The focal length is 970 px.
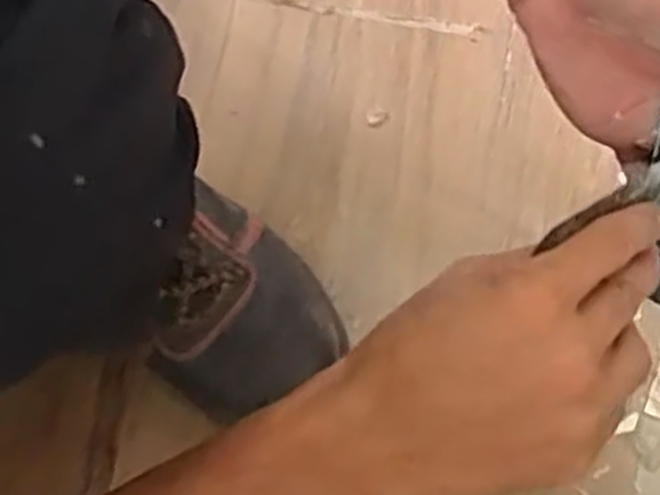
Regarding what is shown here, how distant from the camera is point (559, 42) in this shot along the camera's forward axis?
0.384 metres

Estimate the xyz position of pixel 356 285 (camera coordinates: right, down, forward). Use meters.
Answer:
(0.020, 0.024, 0.663)

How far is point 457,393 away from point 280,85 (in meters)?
0.408

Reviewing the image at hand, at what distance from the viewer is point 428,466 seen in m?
0.345

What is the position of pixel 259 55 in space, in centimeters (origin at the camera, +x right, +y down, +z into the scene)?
(-4.8, -13.8, 70.9)

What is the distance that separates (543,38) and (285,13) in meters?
0.359

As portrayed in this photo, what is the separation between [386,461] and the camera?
1.134 feet

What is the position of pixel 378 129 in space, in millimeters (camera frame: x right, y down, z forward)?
(36, -84, 686)

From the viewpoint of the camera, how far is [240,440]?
1.156 ft

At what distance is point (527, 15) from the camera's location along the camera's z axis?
0.385 m

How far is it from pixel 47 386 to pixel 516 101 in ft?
1.190

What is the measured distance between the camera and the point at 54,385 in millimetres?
687

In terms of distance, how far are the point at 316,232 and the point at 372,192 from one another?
0.155ft

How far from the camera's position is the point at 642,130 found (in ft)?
1.299

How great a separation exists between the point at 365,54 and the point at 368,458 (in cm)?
41.0

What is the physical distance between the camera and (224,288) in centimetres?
60.2

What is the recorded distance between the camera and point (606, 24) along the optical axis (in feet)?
1.222
